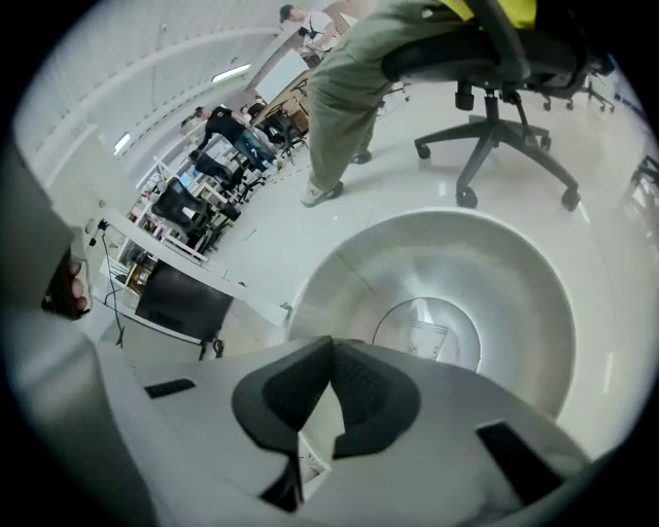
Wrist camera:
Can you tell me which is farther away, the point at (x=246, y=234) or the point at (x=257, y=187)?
the point at (x=257, y=187)
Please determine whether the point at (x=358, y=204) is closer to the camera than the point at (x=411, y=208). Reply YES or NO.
NO
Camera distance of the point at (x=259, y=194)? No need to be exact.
81 inches
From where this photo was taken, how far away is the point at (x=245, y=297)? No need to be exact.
25 inches
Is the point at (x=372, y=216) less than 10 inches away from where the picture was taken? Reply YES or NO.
NO
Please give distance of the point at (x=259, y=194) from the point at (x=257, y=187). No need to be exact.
25 inches
